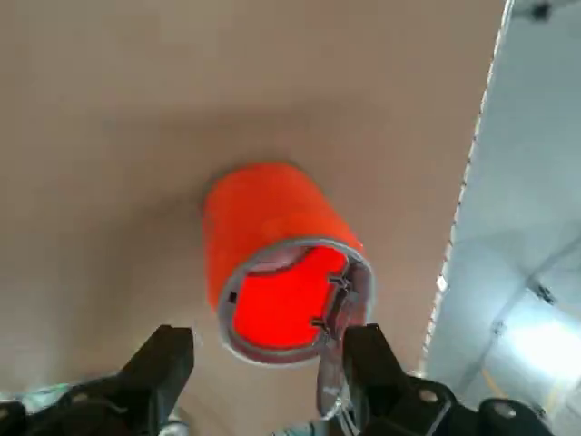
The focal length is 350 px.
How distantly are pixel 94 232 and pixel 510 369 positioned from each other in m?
2.753

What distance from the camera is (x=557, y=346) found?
7.757 feet

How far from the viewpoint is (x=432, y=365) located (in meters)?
2.140

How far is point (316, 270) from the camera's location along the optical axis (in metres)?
0.519

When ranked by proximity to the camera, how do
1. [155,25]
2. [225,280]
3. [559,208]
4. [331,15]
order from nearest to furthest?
[225,280] → [155,25] → [331,15] → [559,208]

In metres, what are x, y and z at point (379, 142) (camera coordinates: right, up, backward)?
(0.127, 0.118, -0.520)

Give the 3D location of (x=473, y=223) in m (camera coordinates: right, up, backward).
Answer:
(0.858, -0.010, -1.665)

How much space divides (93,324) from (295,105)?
44.8 centimetres

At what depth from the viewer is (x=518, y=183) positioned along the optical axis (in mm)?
1619

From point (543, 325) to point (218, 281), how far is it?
257.6cm

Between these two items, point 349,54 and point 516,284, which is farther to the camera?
point 516,284

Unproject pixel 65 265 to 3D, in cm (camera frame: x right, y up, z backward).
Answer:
(-31.6, -6.1, -48.3)

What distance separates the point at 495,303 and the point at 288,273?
74.67 inches

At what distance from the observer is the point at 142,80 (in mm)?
406

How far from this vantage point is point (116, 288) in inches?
20.46

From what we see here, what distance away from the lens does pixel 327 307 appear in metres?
0.386

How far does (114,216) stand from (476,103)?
55.0 centimetres

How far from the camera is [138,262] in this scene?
510 mm

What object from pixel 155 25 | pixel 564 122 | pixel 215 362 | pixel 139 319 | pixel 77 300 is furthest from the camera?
pixel 564 122

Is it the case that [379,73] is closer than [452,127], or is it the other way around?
[379,73]

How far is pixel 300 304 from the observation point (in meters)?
0.476

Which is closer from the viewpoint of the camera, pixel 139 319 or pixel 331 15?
pixel 331 15

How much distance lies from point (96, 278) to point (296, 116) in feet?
1.202
